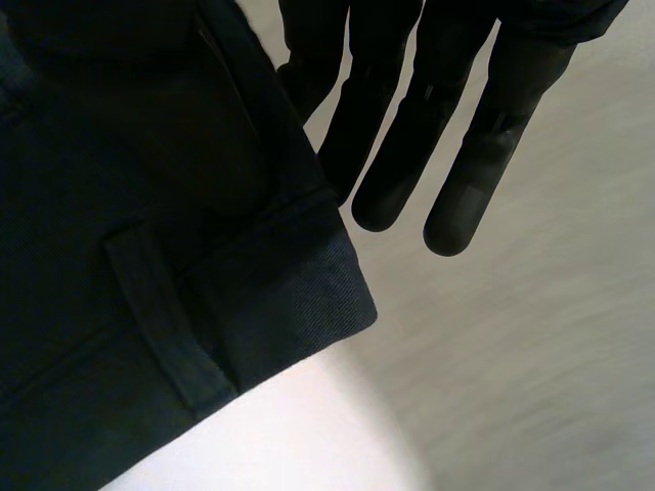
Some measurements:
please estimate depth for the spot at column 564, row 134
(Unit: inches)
21.2 in.
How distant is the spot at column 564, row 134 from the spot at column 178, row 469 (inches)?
23.1 in.
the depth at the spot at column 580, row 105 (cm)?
53.0 cm.
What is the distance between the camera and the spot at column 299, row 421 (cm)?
47.8 cm.
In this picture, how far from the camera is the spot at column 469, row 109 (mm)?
560 mm.
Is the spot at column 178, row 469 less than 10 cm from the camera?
No.
